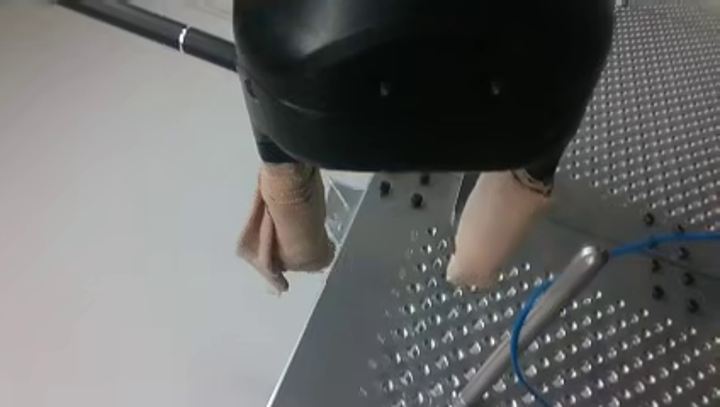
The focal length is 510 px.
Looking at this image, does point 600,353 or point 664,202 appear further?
point 664,202

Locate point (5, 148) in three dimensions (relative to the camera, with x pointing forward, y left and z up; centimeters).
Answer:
(39.5, 27.5, 5.5)

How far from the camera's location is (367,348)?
0.34 metres

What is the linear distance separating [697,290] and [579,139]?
0.634ft

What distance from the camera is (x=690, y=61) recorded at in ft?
2.49

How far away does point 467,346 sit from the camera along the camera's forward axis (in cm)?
35.7

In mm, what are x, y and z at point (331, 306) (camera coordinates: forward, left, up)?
(352, 23, -59)

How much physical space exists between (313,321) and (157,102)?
10.63 inches

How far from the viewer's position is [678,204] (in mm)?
515

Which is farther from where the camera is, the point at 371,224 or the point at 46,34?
the point at 46,34

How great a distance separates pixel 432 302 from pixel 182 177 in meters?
0.22

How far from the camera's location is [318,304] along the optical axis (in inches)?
13.82

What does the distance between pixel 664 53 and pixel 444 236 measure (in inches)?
22.30

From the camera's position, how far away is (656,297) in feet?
1.39

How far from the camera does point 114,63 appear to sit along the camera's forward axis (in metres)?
0.50

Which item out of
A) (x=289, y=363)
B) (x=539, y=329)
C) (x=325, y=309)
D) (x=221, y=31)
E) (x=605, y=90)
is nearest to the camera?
(x=539, y=329)

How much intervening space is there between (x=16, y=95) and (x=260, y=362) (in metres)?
0.33

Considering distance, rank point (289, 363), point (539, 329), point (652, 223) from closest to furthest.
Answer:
1. point (539, 329)
2. point (289, 363)
3. point (652, 223)

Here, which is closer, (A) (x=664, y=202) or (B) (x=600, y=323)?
(B) (x=600, y=323)

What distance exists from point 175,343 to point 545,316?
21.4cm

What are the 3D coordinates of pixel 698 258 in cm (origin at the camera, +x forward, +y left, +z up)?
(46.7, -30.0, -3.5)

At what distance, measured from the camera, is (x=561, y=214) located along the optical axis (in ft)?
1.53

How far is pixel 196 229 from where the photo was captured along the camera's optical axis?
0.38 m
